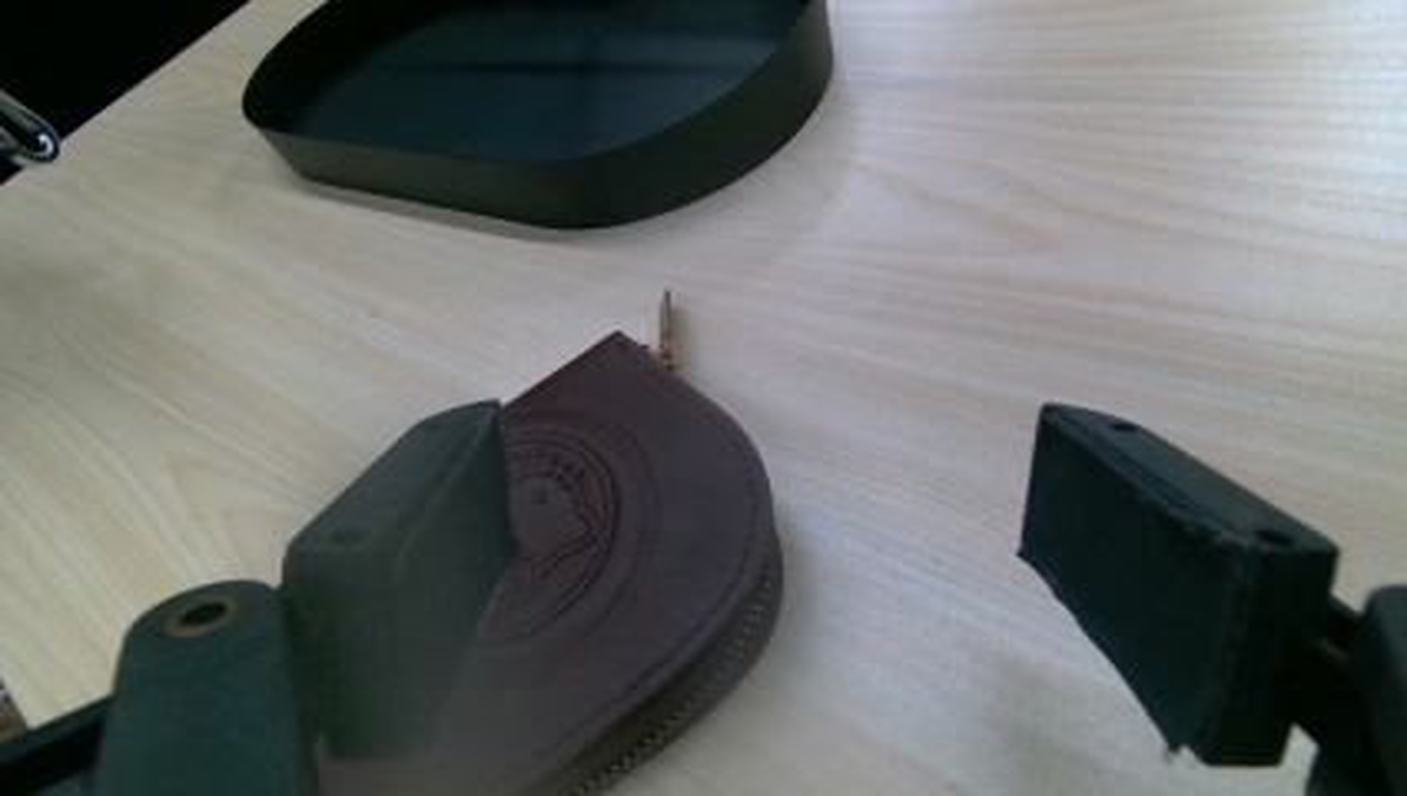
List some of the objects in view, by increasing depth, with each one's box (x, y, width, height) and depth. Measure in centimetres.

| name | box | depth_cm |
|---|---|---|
| brown leather zipper pouch | [322, 335, 461, 461] | 14.1 |
| black oval tray | [242, 0, 591, 229] | 29.9 |

